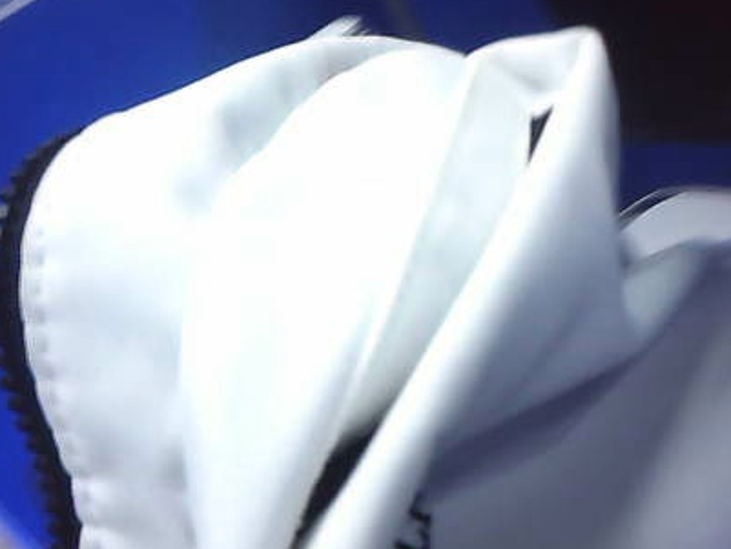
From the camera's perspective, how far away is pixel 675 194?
0.710 metres

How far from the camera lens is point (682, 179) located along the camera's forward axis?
699 millimetres

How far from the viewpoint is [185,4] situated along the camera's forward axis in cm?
71.0

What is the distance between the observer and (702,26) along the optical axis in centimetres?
40.5

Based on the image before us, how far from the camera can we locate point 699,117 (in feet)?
1.485

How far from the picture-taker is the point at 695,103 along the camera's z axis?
446mm

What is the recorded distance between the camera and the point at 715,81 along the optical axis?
16.75 inches

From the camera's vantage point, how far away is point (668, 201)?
702 mm

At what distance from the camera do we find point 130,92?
0.696 metres
